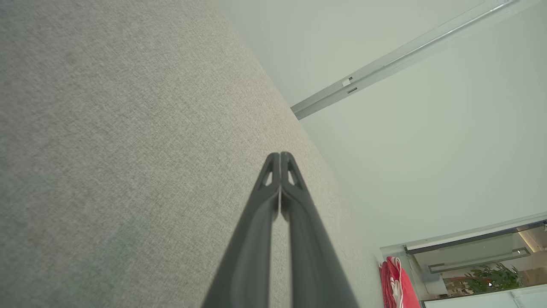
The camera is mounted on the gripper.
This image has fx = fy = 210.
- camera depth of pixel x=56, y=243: 10.4 cm
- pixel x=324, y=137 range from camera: 87.9 cm
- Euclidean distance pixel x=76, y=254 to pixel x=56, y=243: 1.2 cm
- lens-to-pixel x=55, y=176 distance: 11.1 cm
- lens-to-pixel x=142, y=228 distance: 13.8 cm
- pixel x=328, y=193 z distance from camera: 42.9 cm
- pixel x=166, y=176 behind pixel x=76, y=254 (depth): 5.4 cm
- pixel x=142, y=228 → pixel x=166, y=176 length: 4.0 cm
